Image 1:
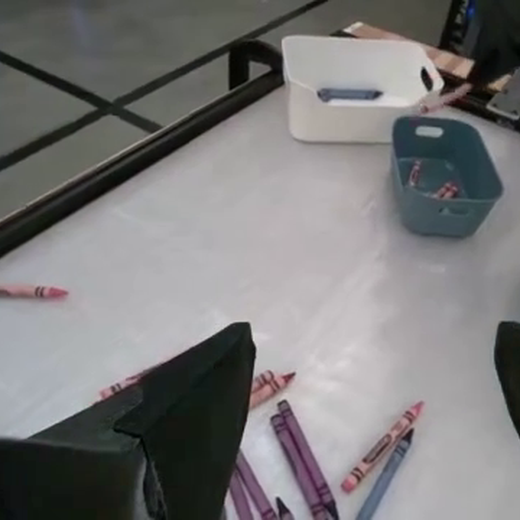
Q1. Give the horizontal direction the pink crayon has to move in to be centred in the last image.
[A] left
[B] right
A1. A

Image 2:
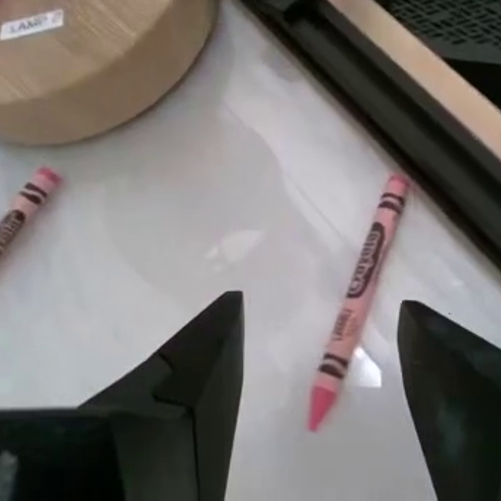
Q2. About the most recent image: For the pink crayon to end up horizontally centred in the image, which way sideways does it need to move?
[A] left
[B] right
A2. B

